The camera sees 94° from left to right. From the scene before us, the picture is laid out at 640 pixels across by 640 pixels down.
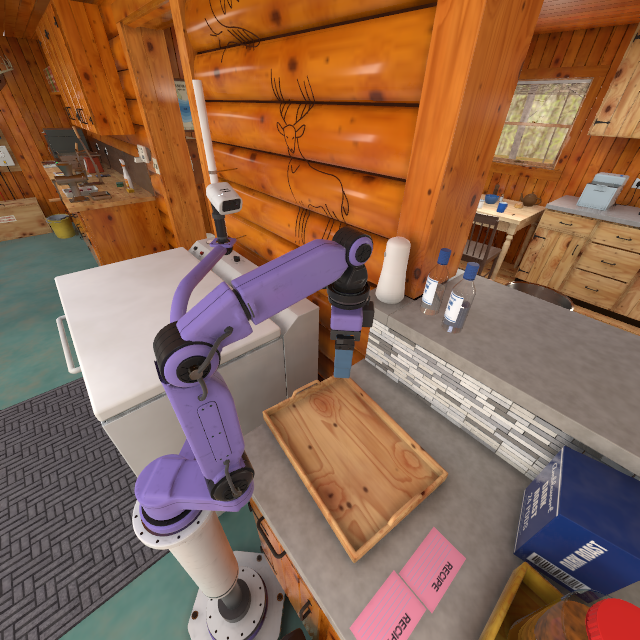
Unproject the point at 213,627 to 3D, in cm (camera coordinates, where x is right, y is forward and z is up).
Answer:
(-39.1, 109.1, -112.8)

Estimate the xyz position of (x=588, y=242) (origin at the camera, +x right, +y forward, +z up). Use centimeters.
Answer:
(256.0, 283.5, 73.9)

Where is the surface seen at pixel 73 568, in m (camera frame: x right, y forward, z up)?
(-1.079, 1.301, -1.087)

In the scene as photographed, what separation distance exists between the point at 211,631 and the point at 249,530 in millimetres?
375

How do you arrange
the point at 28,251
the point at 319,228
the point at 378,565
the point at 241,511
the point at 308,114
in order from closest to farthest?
the point at 378,565, the point at 308,114, the point at 319,228, the point at 241,511, the point at 28,251

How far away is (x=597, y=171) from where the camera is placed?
118.90 inches

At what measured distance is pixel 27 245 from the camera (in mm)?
4126

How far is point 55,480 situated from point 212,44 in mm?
2317

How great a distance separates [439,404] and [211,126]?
5.644 ft

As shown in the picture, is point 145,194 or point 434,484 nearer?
point 434,484

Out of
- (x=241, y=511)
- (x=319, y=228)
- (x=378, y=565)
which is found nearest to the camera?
(x=378, y=565)

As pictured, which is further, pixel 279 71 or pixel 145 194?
pixel 145 194

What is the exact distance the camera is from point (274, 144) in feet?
4.08

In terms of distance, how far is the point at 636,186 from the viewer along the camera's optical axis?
2857mm

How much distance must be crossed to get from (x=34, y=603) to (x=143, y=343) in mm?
1208

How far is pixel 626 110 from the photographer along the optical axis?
2.52 meters

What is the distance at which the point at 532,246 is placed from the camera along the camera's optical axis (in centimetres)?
317.8

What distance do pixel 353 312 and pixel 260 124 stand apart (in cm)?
117.1

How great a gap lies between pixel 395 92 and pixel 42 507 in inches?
91.63

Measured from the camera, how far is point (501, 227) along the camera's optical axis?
3154mm

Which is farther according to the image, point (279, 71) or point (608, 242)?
point (608, 242)

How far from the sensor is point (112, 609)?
1.20 m

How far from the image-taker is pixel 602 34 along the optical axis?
8.778ft
